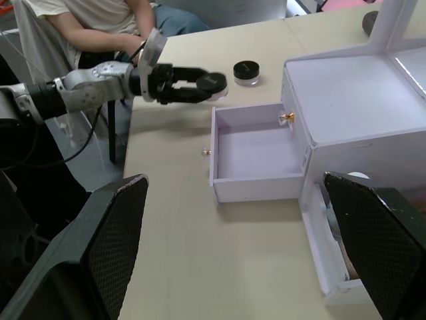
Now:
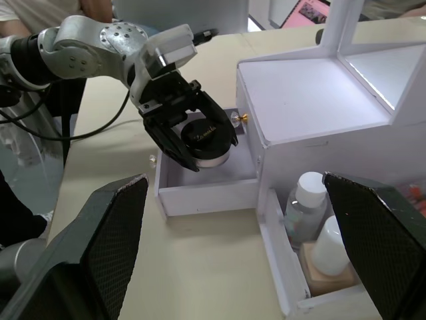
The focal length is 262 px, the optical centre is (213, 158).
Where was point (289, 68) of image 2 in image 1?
[336, 66]
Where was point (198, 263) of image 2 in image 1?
[247, 244]
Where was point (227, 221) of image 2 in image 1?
[272, 209]
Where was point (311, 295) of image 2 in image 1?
[350, 278]
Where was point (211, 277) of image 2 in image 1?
[258, 256]
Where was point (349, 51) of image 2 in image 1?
[399, 47]
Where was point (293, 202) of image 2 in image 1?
hidden
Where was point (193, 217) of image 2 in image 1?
[241, 203]
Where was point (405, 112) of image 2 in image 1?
out of view
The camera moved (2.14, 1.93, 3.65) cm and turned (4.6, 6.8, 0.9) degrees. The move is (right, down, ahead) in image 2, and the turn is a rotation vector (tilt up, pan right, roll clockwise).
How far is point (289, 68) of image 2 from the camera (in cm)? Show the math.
Match in image 1: (336, 66)
Lens distortion: small
Corrected for the turn = (336, 66) rotated by (-4.6, -6.8, -0.9) degrees = (296, 91)
Shift in y = 91 - 68 = 23 px
Pixels from centre = 91 - 158 = -67 px
Depth = (focal length * move down - pixels from centre * move ahead) / shift = (262 * 1.93 - (-67) * 3.65) / 23 = (505.66 - (-244.55)) / 23 = 750.21 / 23 = 32.6 cm
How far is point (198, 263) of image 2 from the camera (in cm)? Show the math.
Match in image 1: (247, 244)
Lens distortion: small
Corrected for the turn = (247, 244) rotated by (-4.6, -6.8, -0.9) degrees = (218, 267)
Shift in x = 218 - 198 = 20 px
Pixels from centre = 218 - 213 = 5 px
Depth = (focal length * move right - pixels from centre * move ahead) / shift = (262 * 2.14 - 5 * 3.65) / 20 = (560.68 - 18.25) / 20 = 542.43 / 20 = 27.1 cm
